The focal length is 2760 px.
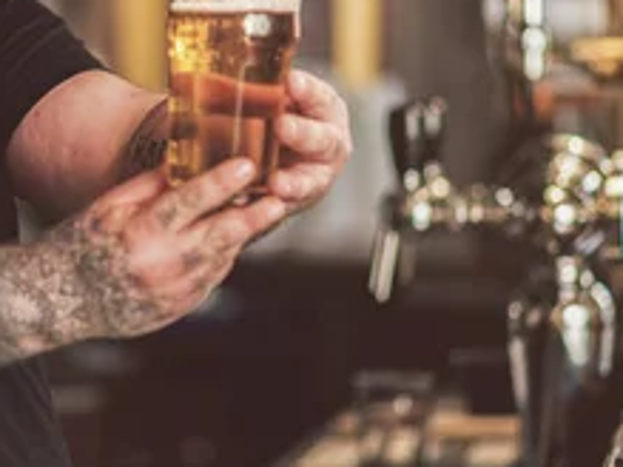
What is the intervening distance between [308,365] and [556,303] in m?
4.32

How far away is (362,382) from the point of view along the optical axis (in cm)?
375

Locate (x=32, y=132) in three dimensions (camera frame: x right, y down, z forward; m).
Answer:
(-0.27, -0.10, 2.67)

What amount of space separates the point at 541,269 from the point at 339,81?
7.23m

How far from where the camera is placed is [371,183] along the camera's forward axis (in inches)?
374

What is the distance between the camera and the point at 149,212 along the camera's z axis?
6.94 feet

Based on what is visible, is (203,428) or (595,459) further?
(203,428)

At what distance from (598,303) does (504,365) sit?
0.79m

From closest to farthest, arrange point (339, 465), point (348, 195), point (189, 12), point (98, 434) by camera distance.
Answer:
point (189, 12) < point (339, 465) < point (98, 434) < point (348, 195)

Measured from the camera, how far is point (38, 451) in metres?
2.56

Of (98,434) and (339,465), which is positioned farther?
(98,434)

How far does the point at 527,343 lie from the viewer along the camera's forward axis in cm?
312

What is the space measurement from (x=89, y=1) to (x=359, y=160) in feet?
3.80

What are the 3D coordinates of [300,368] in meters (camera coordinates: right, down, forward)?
(-0.03, 0.36, 7.45)

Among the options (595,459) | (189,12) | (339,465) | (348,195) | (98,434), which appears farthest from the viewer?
(348,195)

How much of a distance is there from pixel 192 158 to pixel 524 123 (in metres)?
1.53

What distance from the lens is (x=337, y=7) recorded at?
1072 centimetres

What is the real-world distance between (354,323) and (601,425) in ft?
12.3

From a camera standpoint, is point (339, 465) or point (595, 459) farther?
point (339, 465)

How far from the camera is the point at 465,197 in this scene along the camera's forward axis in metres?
3.18

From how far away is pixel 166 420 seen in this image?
286 inches

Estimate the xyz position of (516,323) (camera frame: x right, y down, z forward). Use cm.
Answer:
(23, 10, 315)

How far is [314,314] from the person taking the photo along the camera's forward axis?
7346 millimetres
